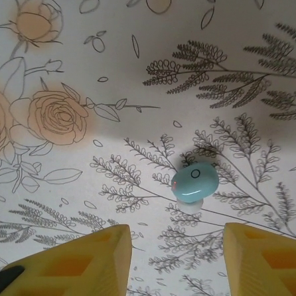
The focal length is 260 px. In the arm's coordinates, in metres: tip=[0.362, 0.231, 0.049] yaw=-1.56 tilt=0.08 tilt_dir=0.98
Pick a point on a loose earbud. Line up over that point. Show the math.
Loose earbud: pixel (194, 181)
Going straight down, the gripper lands at: (180, 197)
Error right in the image ≈ 0.006 m
Error up in the image ≈ 0.009 m
Image right, in the arm's axes = (cos(yaw), sin(yaw)) = (cos(-1.56), sin(-1.56)) = (0.011, -1.000)
Image up, in the arm's axes = (-sin(yaw), cos(yaw)) = (1.000, 0.011)
Move = error right * image right + error up * image up = 0.006 * (0.011, -1.000) + 0.009 * (1.000, 0.011) = (0.009, -0.006) m
Target = tip + move = (0.362, 0.231) + (0.009, -0.006) = (0.371, 0.225) m
Distance to move = sqrt(0.009^2 + (-0.006)^2) = 0.011 m
Lined up already (within 0.02 m)? 0.011 < 0.02, so yes
